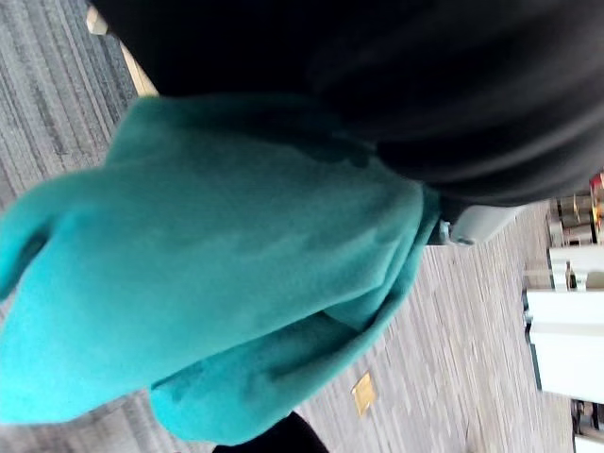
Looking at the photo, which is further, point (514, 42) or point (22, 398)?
point (22, 398)

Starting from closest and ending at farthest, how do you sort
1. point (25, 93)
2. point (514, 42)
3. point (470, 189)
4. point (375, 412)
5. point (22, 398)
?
1. point (514, 42)
2. point (470, 189)
3. point (22, 398)
4. point (25, 93)
5. point (375, 412)

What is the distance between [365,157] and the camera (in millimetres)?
74

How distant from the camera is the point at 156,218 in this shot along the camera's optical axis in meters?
0.07

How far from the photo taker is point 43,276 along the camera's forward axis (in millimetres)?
67

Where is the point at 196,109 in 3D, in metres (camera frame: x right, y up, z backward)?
(-0.025, 0.028, -0.064)

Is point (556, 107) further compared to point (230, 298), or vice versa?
point (230, 298)

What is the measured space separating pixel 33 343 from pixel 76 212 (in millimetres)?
42

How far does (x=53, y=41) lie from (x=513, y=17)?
935 millimetres

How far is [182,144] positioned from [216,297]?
0.128ft

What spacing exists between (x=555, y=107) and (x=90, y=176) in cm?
8.9

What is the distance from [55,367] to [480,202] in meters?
0.12

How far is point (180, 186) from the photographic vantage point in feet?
0.21

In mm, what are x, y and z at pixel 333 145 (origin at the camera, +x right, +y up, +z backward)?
(6, 23, -72)

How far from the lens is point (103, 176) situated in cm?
6.3

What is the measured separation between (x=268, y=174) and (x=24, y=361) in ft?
0.28

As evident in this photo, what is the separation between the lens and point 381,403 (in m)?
1.15

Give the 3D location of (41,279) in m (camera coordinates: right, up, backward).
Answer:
(-0.064, -0.011, -0.068)

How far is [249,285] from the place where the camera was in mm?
77

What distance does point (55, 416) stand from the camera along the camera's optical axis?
9.2cm

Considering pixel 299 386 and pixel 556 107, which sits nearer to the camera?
pixel 556 107

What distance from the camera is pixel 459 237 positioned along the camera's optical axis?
0.09 metres

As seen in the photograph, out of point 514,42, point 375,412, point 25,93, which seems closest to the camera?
point 514,42
